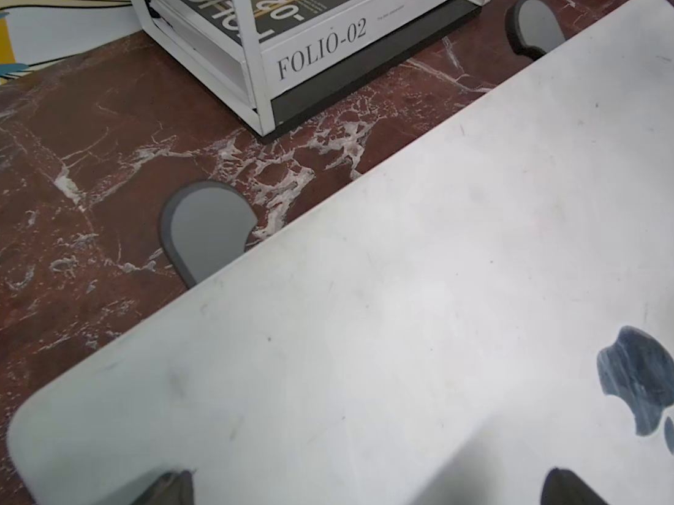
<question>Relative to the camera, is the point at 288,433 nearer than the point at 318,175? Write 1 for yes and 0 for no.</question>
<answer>1</answer>
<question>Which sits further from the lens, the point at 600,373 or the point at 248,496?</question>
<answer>The point at 600,373</answer>
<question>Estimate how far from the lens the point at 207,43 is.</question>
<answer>35.1 cm</answer>
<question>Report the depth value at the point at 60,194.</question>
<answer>32.6 cm</answer>
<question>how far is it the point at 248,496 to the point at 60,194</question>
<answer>30.6 cm</answer>
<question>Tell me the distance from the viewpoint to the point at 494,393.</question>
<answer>12.4 cm</answer>
